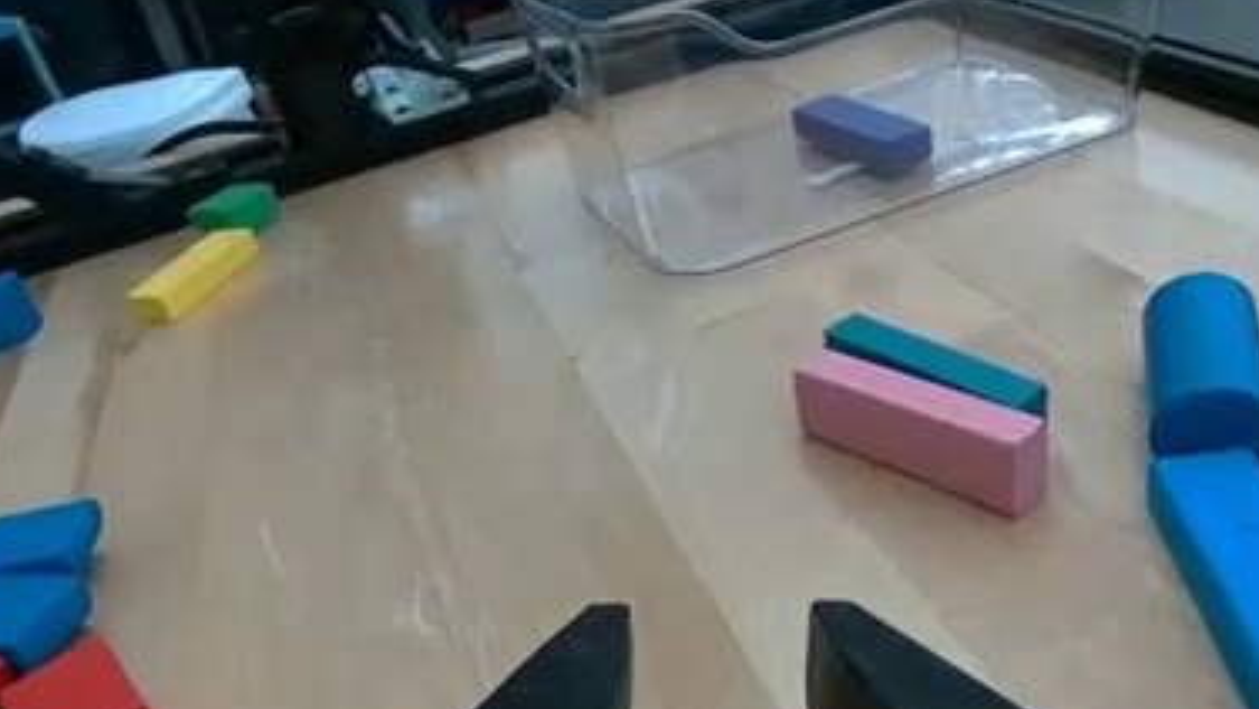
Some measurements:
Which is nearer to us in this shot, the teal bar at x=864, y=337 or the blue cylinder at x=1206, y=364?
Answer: the blue cylinder
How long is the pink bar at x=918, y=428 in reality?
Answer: 7.5 centimetres
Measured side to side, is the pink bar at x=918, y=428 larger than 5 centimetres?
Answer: no
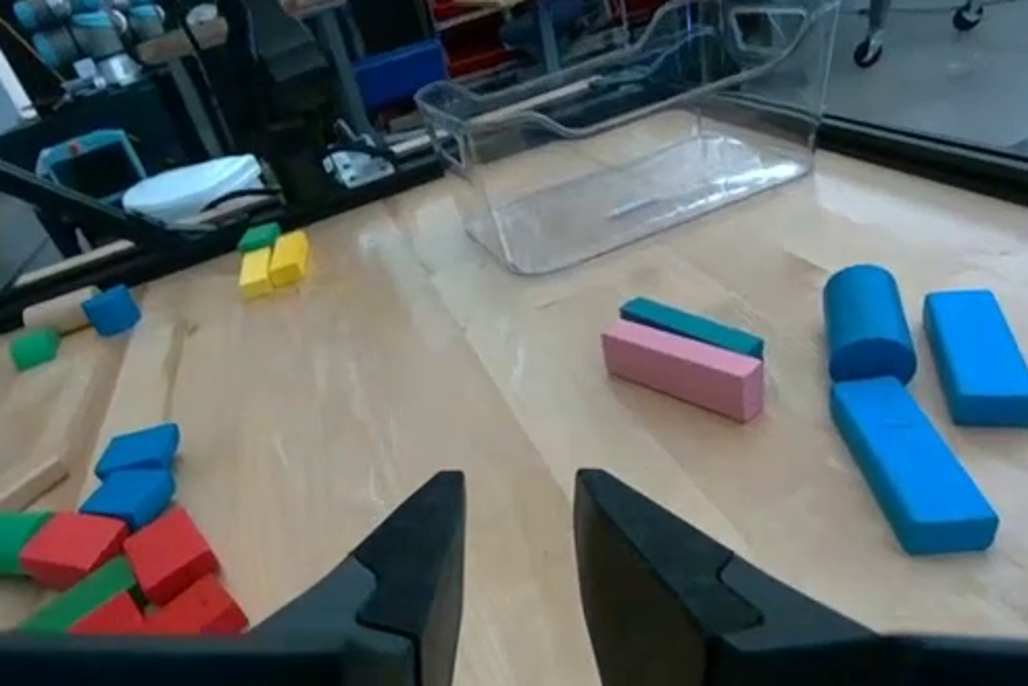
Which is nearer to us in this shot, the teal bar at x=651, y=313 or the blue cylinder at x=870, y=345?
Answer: the blue cylinder
